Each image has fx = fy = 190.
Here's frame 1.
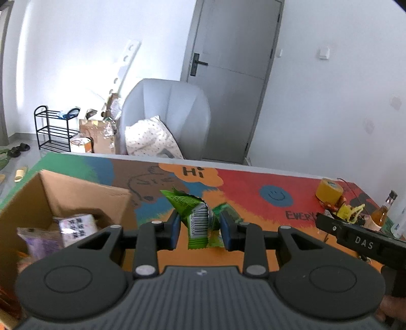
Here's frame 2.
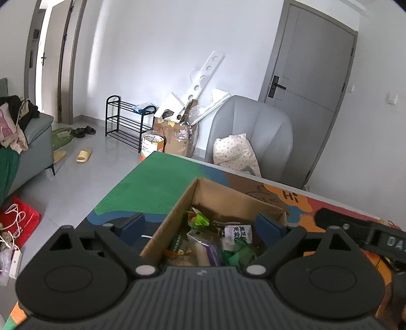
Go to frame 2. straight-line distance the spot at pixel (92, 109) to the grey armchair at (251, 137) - 2273 mm
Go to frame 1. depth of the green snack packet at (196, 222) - 137 mm
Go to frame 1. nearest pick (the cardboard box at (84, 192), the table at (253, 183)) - The cardboard box
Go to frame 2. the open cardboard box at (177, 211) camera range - 249 mm
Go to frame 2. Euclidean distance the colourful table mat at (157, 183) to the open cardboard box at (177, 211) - 202 mm
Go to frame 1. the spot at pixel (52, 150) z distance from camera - 1635 mm
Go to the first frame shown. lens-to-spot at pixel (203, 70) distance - 1644 mm
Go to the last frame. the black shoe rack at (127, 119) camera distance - 2190 mm
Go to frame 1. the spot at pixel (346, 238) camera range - 126 mm
